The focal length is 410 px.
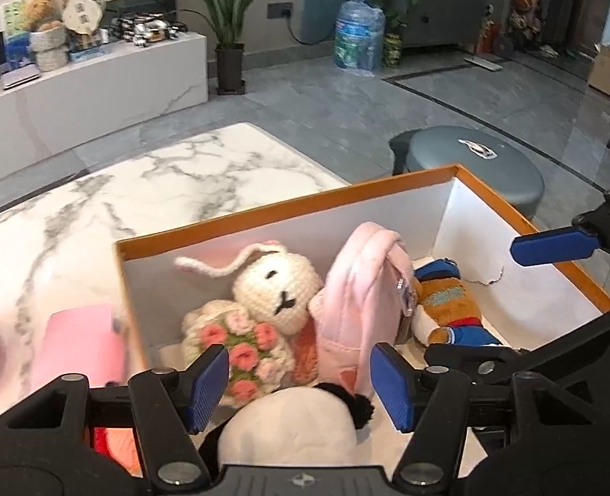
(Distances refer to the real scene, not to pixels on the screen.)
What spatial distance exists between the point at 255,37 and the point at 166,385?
223.0cm

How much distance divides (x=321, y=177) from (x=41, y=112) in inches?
48.38

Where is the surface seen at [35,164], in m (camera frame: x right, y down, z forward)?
(-1.002, -0.315, 1.281)

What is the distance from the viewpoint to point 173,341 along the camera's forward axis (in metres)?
0.316

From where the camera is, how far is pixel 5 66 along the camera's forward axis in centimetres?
119.9

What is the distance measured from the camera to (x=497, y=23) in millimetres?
3072

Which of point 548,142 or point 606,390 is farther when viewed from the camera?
point 548,142

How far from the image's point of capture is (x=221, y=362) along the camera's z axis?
0.126 metres

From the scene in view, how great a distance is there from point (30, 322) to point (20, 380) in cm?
6.4

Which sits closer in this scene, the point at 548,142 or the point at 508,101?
the point at 548,142

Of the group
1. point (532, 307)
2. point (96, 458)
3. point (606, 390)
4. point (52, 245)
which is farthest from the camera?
point (52, 245)

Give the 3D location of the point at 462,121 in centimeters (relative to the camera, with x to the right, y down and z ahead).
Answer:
(74.6, -59.9, 179.9)

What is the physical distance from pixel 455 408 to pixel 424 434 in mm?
13

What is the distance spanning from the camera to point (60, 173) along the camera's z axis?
1.246m

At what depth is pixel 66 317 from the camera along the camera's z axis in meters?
0.310

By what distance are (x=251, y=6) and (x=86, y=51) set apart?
37.40 inches

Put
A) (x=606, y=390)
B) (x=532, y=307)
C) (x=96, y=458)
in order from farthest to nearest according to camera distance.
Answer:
1. (x=532, y=307)
2. (x=606, y=390)
3. (x=96, y=458)

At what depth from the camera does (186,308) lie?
0.295 metres

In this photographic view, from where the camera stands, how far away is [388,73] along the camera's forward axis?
7.262 feet

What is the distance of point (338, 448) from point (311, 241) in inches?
6.26

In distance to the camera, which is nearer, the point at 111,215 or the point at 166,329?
the point at 166,329

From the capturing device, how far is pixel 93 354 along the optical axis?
284 mm

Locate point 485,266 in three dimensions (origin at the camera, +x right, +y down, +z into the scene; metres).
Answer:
(0.164, 0.016, 0.351)
